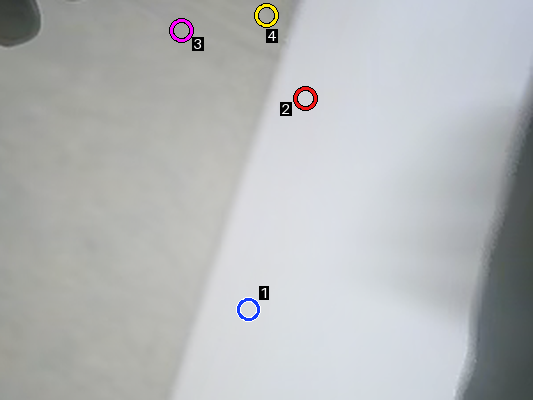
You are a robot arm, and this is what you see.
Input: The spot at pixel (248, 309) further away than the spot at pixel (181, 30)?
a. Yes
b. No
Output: b
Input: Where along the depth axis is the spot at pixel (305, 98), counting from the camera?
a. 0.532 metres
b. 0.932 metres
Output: a
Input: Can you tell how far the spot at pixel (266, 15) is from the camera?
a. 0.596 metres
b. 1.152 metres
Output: a
